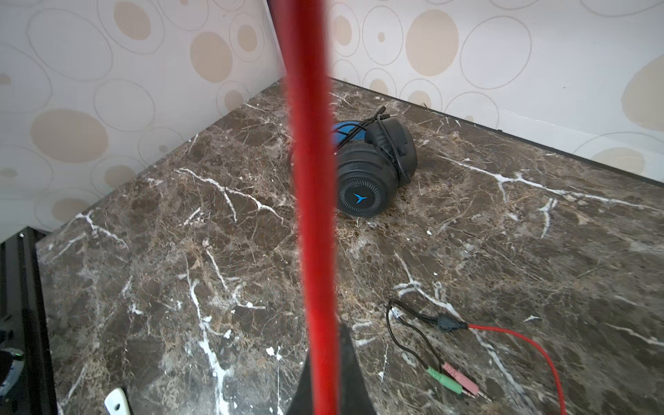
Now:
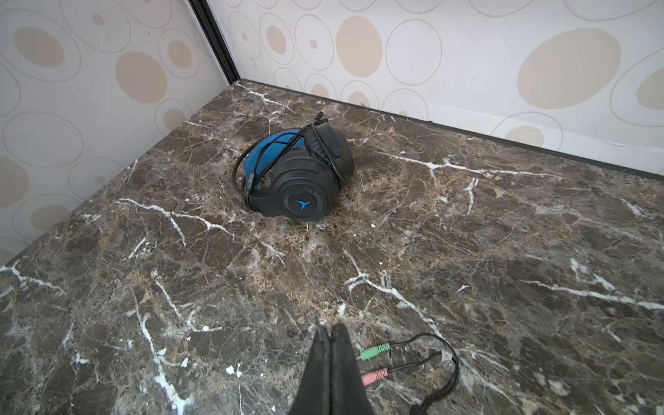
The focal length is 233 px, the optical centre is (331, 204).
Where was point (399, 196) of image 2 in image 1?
[461, 206]
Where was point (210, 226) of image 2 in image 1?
[260, 206]
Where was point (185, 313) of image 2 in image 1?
[231, 286]
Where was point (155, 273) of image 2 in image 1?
[206, 242]
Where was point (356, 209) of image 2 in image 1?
[411, 213]
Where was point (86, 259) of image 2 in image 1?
[147, 219]
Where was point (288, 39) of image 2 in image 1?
[355, 31]
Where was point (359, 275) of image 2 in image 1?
[410, 282]
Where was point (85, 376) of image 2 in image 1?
[138, 326]
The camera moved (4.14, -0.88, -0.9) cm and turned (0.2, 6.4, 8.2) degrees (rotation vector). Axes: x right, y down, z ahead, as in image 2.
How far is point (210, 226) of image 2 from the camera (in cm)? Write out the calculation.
Match in image 1: (260, 206)
Lens distortion: small
Corrected for the turn = (260, 206) rotated by (-0.2, -6.4, -8.2) degrees = (232, 219)
Parallax in x = 232 - 210 = 22 px
Pixels from centre = 232 - 331 = -99 px
Depth = (focal length * move right - pixels from centre * move ahead) / parallax = (233 * 4.14 - (-99) * (-0.9)) / 22 = (964.62 - 89.1) / 22 = 875.52 / 22 = 39.8 cm
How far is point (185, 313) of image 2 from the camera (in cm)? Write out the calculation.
Match in image 1: (231, 286)
Lens distortion: small, but non-square pixels can throw off triangulation
Estimated depth ~ 32.5 cm
